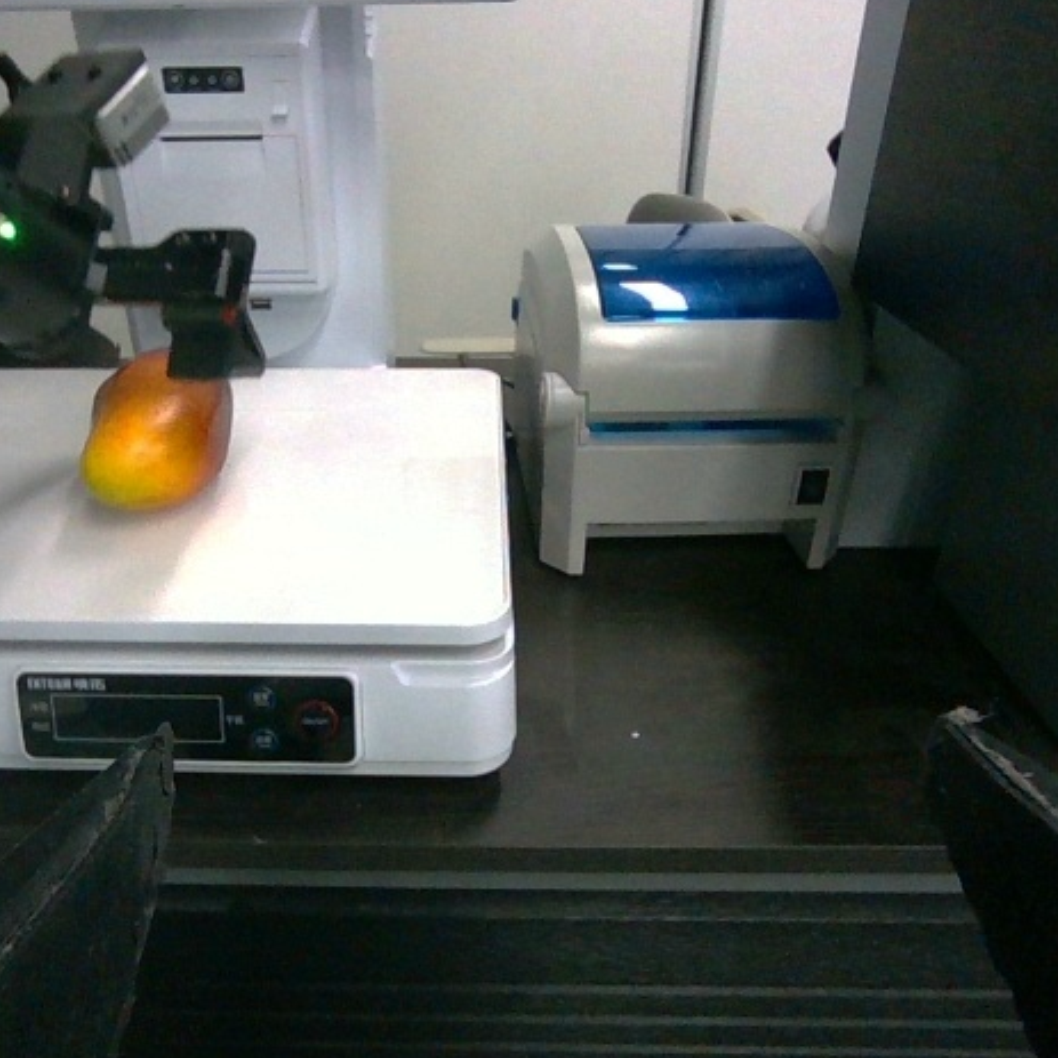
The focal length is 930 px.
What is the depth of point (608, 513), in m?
0.52
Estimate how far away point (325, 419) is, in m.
0.52
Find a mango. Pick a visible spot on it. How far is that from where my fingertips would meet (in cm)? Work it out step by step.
Where the fingertips would meet: at (532, 761), depth ≈ 10.1 cm
Mango: at (154, 451), depth ≈ 39.7 cm
Forward = object depth − fingertip depth = 39.7 − 10.1 = 29.6 cm
Right of the fingertips ≈ -13.6 cm
Down from the fingertips ≈ -6.6 cm
Total distance = √(forward² + right² + down²) = √(29.6² + (-13.6)² + (-6.6)²) = 33.2 cm
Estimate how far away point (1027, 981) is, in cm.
8.3
